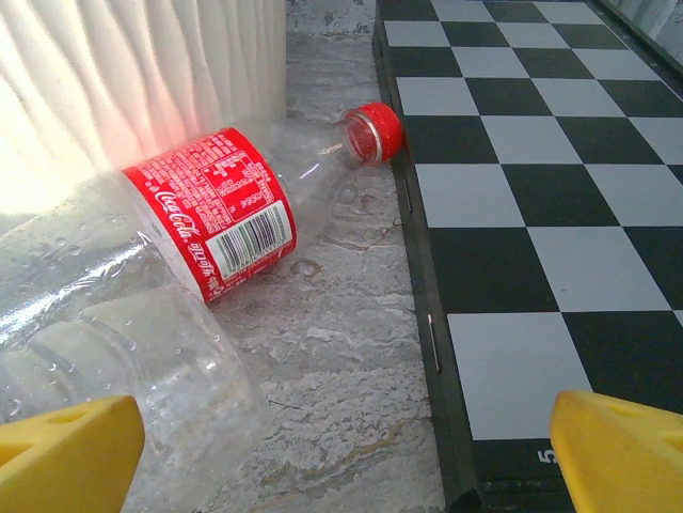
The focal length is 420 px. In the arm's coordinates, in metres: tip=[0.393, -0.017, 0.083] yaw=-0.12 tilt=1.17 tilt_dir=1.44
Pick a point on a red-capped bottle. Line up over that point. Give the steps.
Red-capped bottle: pixel (208, 214)
Going straight down, the gripper lands at: (343, 487)
Error right in the image ~ -0.048 m
Error up in the image ~ 0.076 m
Image right, in the arm's axes = (cos(yaw), sin(yaw)) = (cos(-0.12), sin(-0.12)) = (0.993, -0.120)
Image up, in the arm's axes = (-sin(yaw), cos(yaw)) = (0.120, 0.993)
Move = error right * image right + error up * image up = -0.048 * (0.993, -0.120) + 0.076 * (0.120, 0.993) = (-0.039, 0.081) m
Goal = tip + move = (0.393, -0.017) + (-0.039, 0.081) = (0.354, 0.064) m
Distance to move = sqrt((-0.039)**2 + 0.081**2) = 0.090 m
Lined up to begin with (within 0.02 m)? 0.090 >= 0.02, so no
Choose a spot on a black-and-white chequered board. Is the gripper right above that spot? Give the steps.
Black-and-white chequered board: pixel (533, 160)
Going straight down, the gripper lands at: (343, 487)
Error right in the image ~ 0.089 m
Error up in the image ~ 0.127 m
Image right, in the arm's axes = (cos(yaw), sin(yaw)) = (cos(-0.12), sin(-0.12)) = (0.993, -0.120)
Image up, in the arm's axes = (-sin(yaw), cos(yaw)) = (0.120, 0.993)
Move = error right * image right + error up * image up = 0.089 * (0.993, -0.120) + 0.127 * (0.120, 0.993) = (0.104, 0.115) m
Goal = tip + move = (0.393, -0.017) + (0.104, 0.115) = (0.497, 0.098) m
Distance to move = sqrt(0.104**2 + 0.115**2) = 0.155 m
Lined up (within 0.02 m)? 0.155 >= 0.02, so no
